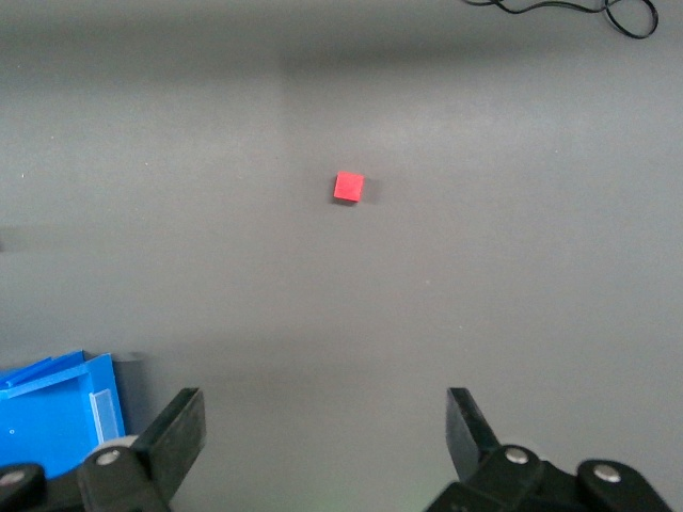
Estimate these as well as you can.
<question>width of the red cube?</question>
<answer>3.7 cm.</answer>
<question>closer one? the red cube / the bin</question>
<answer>The red cube.</answer>
